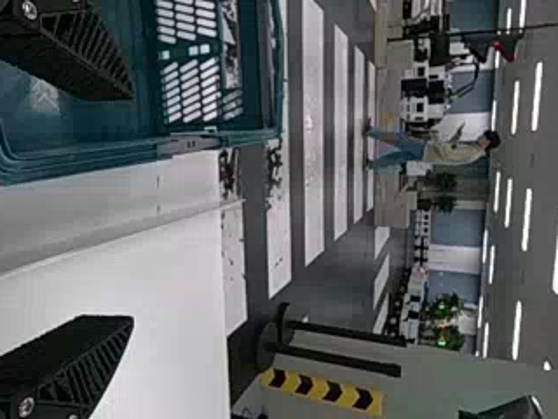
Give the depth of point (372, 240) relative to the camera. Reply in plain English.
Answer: From the viewpoint of this photo, point (372, 240) is 645.5 centimeters away.
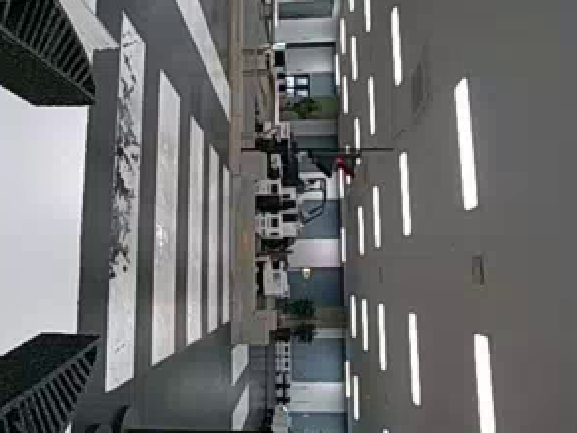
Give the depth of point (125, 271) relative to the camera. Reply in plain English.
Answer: From the viewpoint of this photo, point (125, 271) is 257.0 centimeters away.
